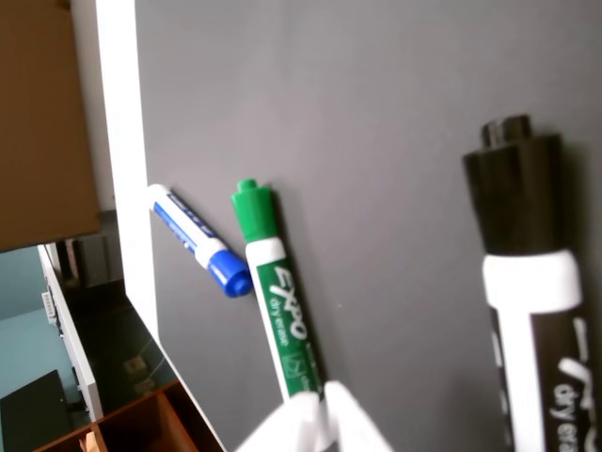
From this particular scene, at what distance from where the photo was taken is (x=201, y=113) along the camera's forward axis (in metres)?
0.187

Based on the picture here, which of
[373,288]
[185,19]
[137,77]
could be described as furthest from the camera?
[137,77]

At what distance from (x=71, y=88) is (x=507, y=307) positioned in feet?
2.367

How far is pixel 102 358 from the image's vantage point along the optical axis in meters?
2.582

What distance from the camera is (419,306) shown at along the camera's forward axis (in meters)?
0.100

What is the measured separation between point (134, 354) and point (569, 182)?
311.9 centimetres

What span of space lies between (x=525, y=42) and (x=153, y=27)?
228 millimetres

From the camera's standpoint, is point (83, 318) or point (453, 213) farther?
point (83, 318)

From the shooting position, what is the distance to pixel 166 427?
6.149 ft

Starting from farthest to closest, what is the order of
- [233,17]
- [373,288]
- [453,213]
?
[233,17], [373,288], [453,213]

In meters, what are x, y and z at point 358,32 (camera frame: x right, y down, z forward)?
(0.018, -0.059, 0.097)

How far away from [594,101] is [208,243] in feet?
0.559

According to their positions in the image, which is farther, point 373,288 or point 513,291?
point 373,288

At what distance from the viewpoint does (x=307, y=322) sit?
0.147 m

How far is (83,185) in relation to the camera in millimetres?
630

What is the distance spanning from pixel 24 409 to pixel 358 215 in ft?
8.572

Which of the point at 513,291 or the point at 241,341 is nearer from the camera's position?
the point at 513,291

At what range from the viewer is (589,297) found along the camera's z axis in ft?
0.222

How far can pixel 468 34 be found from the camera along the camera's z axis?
7.5 cm

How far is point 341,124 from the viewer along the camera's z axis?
4.31 inches

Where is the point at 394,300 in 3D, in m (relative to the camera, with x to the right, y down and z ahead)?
(0.031, 0.023, 0.107)

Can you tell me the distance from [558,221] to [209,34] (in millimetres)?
169

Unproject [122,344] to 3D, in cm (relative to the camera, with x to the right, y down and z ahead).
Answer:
(-148.3, 95.5, 275.4)
